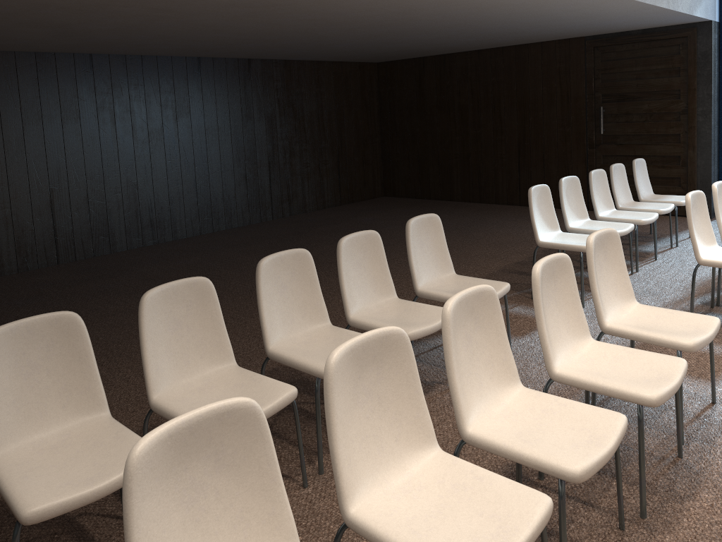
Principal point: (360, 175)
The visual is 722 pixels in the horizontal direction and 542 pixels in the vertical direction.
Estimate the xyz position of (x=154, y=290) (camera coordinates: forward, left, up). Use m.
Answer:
(2.59, 0.87, -0.48)

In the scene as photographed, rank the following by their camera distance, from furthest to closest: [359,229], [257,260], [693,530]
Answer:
[359,229] → [257,260] → [693,530]

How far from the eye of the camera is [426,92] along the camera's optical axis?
10558mm

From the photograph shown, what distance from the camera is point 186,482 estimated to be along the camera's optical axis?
4.77 feet

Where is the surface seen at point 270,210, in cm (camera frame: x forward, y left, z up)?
(954, 140, -54)

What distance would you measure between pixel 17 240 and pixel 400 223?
187 inches

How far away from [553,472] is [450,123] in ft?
28.3

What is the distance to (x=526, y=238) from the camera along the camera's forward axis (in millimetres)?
7251

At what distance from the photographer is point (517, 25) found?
22.9ft

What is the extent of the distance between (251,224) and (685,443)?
7155 mm

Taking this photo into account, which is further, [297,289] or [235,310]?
[235,310]

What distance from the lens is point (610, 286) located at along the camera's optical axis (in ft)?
10.7

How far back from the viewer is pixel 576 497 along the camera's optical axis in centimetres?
248

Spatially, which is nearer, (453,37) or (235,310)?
(235,310)

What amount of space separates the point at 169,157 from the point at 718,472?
7.13 m

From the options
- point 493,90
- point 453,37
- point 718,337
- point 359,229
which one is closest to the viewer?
point 718,337

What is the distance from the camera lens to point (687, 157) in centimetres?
791

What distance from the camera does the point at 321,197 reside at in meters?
10.3

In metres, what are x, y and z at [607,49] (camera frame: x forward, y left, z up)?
(8.45, -3.37, 1.73)

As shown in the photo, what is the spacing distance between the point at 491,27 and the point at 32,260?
19.3 feet

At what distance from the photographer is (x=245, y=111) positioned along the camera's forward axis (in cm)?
915

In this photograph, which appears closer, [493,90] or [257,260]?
[257,260]

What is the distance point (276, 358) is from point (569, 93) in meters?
7.11
